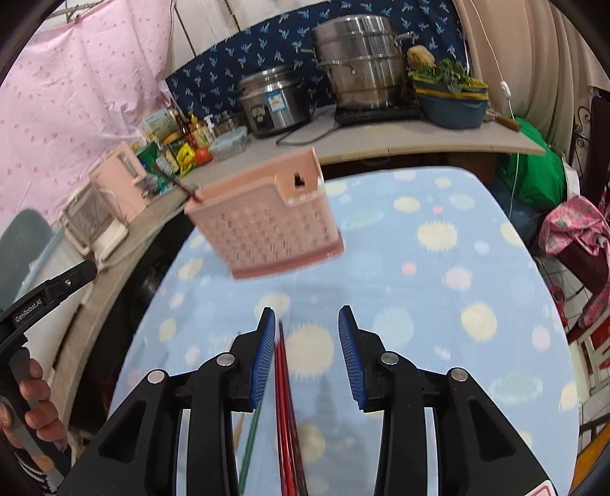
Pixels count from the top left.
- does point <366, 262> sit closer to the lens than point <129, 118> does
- Yep
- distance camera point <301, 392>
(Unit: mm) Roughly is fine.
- Roughly 222 mm
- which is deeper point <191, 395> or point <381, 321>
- Point <381, 321>
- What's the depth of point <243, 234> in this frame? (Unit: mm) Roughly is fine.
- Roughly 310 mm
